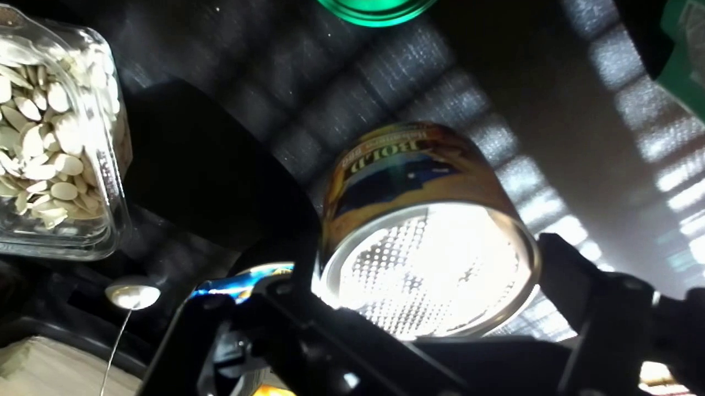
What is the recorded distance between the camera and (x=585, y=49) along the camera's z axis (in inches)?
9.39

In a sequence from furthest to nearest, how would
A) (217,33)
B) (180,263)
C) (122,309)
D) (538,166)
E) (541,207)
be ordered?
(122,309) > (180,263) > (541,207) > (538,166) > (217,33)

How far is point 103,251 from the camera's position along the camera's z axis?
236 millimetres

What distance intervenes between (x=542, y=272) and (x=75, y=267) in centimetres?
37.1

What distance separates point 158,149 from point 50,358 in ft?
0.737

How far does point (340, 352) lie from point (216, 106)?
21.2 cm

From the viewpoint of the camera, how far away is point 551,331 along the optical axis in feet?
1.415

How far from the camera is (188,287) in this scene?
14.57 inches

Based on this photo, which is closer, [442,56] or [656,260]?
[442,56]

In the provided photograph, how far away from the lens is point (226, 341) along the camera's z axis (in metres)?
0.099

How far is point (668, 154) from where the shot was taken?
0.290 meters

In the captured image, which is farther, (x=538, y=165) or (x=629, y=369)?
(x=538, y=165)

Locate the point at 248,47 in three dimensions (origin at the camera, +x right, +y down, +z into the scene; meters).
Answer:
(-0.062, -0.089, 0.232)

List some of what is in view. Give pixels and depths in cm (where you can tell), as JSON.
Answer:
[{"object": "food can", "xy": [407, 178]}, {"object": "silver ball", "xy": [133, 294], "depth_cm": 33.8}, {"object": "thin strand", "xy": [114, 351]}]

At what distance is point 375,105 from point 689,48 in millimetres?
173

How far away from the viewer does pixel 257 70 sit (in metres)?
0.241

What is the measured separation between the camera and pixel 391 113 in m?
0.261

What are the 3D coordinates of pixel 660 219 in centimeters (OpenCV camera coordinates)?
(25.1, 1.5, 33.3)
